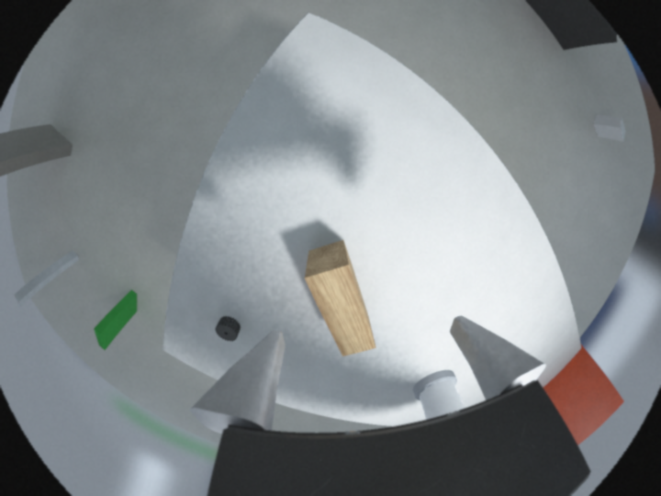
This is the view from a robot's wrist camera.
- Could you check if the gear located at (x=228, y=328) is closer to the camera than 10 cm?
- No
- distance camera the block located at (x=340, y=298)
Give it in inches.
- It's about 7.4 in away.
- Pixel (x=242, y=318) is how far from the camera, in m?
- 0.266 m, roughly.
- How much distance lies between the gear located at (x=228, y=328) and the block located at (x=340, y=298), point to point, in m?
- About 0.163 m.
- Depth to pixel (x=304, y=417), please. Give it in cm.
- The camera is 172.3 cm from pixel (x=304, y=417).
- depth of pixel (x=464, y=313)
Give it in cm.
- That's 27.6 cm.
